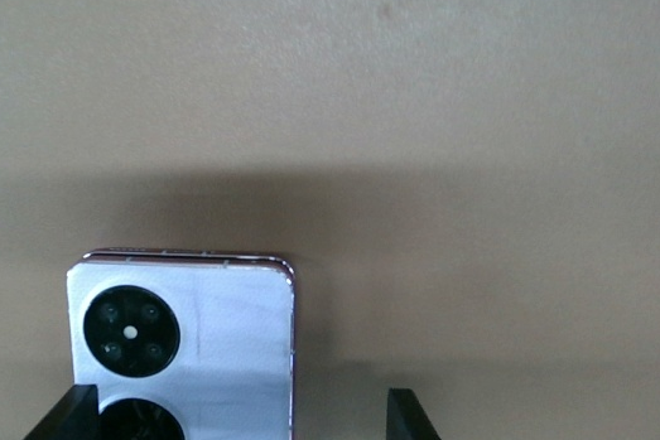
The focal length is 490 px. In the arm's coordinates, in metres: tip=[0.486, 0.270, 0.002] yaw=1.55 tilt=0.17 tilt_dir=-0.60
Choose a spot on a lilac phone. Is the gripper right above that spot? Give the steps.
Lilac phone: at (183, 378)
Going straight down, the gripper lands at: (244, 398)
Offset right in the image ~ -0.016 m
Offset up in the image ~ 0.014 m
Image right, in the arm's axes = (cos(yaw), sin(yaw)) = (cos(1.55), sin(1.55)) = (0.021, 1.000)
Image up, in the arm's axes = (-sin(yaw), cos(yaw)) = (-1.000, 0.021)
Move = offset right * image right + offset up * image up = -0.016 * (0.021, 1.000) + 0.014 * (-1.000, 0.021) = (-0.014, -0.016) m
Goal = tip + move = (0.486, 0.270) + (-0.014, -0.016) = (0.472, 0.254) m
Distance to move = sqrt((-0.014)**2 + (-0.016)**2) = 0.021 m
Lined up (within 0.02 m)? 0.021 >= 0.02, so no
